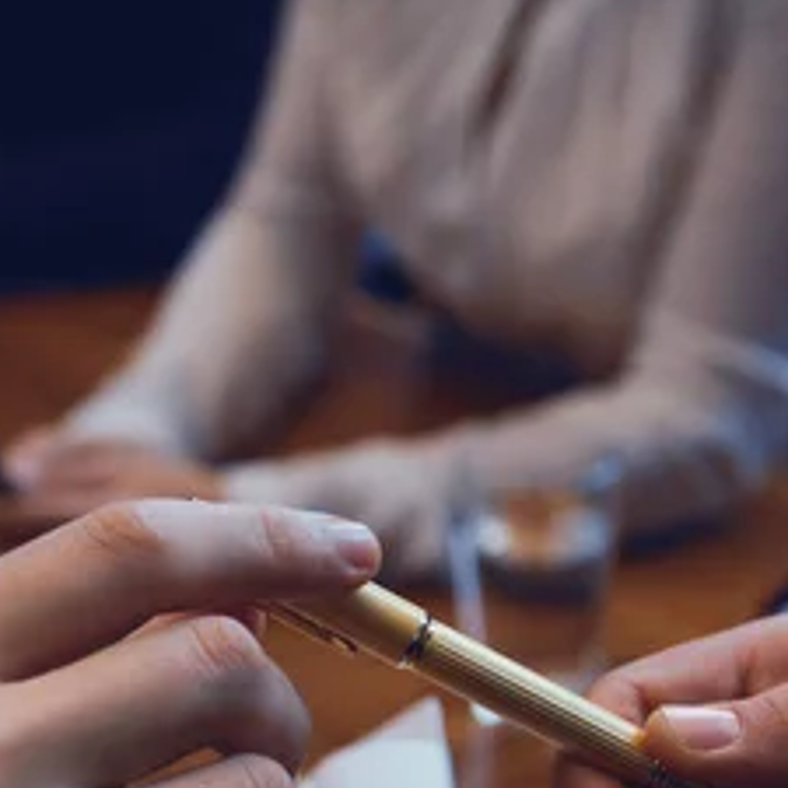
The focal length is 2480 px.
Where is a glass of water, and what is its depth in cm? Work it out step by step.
Position in the image: (537, 569)
Edge pixels: (495, 719), (541, 485)
Apparent size = √((541 - 495)² + (719 - 485)²) = 238 px
Real size ≈ 10.0 cm
Distance = focal length × real size / apparent size = 2480 × 10.0 / 238 = 104.2 cm
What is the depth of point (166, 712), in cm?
64.0
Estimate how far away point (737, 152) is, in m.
1.14
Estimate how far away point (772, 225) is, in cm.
114.4
